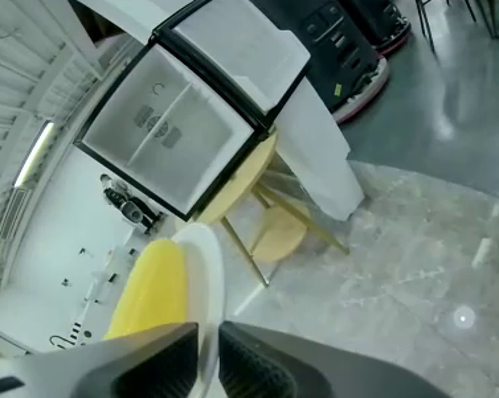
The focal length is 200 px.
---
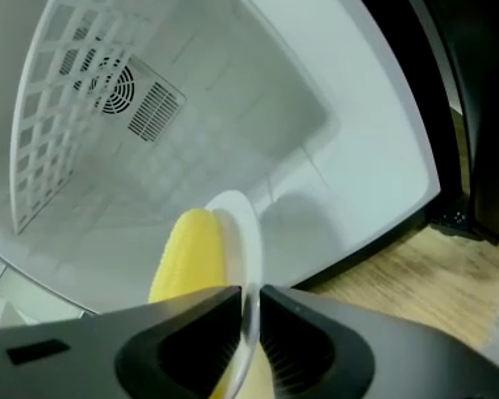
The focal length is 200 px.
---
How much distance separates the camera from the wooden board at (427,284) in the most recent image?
4.6 inches
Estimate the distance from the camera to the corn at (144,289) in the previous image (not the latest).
4.4 inches
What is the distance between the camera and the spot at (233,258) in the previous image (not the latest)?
62.5 inches
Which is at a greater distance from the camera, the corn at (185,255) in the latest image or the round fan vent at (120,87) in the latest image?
the round fan vent
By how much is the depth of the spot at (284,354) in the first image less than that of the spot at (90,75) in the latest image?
3.6 inches
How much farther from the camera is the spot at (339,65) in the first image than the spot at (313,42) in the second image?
36.5 inches
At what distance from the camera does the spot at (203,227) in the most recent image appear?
5.7 inches
